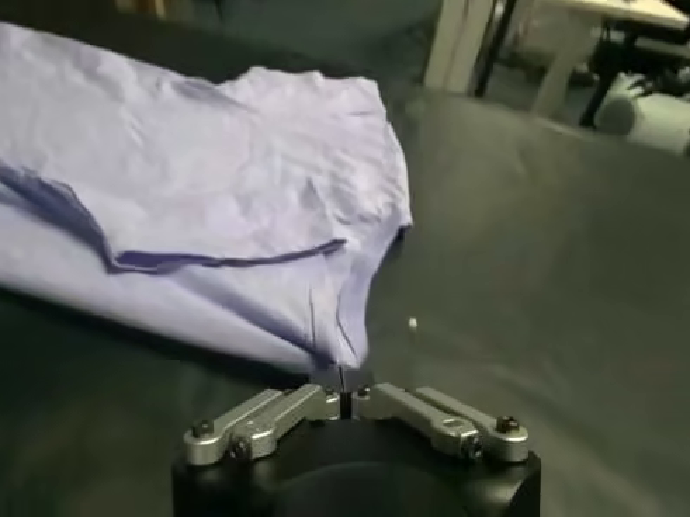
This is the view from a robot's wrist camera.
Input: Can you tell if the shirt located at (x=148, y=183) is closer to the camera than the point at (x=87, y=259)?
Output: no
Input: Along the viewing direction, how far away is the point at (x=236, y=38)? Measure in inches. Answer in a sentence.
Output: Seen from the camera, the point at (x=236, y=38) lies at a depth of 23.8 in.
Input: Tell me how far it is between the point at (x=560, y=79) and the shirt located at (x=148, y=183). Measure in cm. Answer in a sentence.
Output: The actual distance between the point at (x=560, y=79) and the shirt located at (x=148, y=183) is close to 133.6 cm.
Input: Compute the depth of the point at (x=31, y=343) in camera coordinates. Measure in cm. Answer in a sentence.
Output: The point at (x=31, y=343) appears at a camera distance of 23.9 cm.
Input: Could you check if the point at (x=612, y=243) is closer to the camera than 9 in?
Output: no
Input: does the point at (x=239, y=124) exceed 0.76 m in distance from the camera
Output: no
